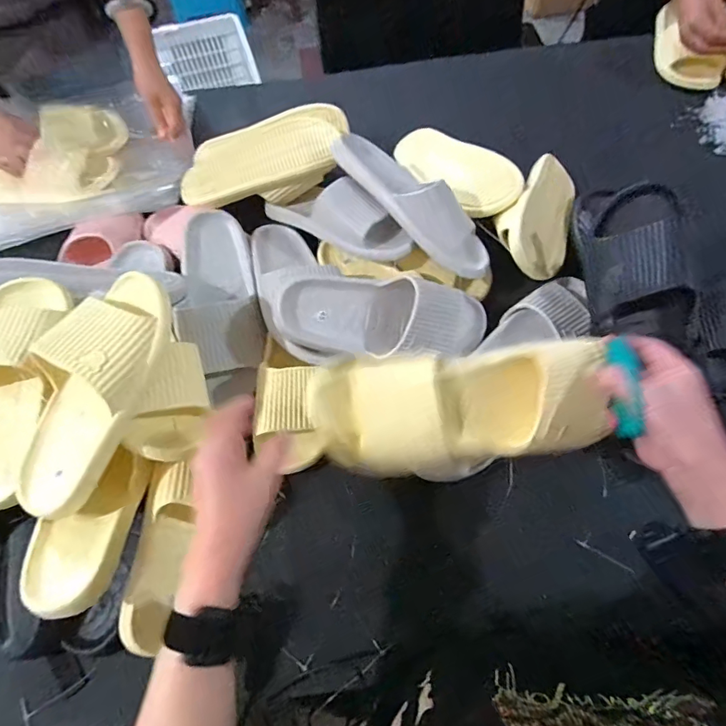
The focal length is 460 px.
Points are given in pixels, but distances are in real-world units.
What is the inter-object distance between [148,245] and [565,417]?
1.962 ft

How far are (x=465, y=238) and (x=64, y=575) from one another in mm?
582

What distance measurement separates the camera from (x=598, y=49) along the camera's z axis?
3.061 feet

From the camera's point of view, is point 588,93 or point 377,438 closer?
point 377,438

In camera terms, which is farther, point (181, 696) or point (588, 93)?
point (588, 93)

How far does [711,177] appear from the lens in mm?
813

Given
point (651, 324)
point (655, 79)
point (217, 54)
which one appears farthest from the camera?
point (217, 54)

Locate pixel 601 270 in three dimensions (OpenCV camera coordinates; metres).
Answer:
(0.291, -0.113, 0.559)

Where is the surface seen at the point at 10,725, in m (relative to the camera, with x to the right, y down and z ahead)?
(-0.372, 0.382, 0.484)

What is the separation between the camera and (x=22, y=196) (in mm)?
731

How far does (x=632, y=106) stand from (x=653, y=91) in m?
0.04

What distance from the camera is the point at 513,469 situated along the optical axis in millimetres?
571

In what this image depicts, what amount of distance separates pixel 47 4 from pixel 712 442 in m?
1.07

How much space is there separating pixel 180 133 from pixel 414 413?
2.358 feet

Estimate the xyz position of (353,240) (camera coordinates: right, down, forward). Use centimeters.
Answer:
(-1.2, -16.4, 61.3)

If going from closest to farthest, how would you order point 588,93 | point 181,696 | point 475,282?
1. point 181,696
2. point 475,282
3. point 588,93

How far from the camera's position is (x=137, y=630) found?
45.8cm

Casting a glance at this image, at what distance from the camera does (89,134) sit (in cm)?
77.7

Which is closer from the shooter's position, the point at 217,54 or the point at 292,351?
the point at 292,351

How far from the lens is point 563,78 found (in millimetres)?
1004

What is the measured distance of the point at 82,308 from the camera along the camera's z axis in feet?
1.54

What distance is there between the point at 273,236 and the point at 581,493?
0.54m

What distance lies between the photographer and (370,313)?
57.2 cm
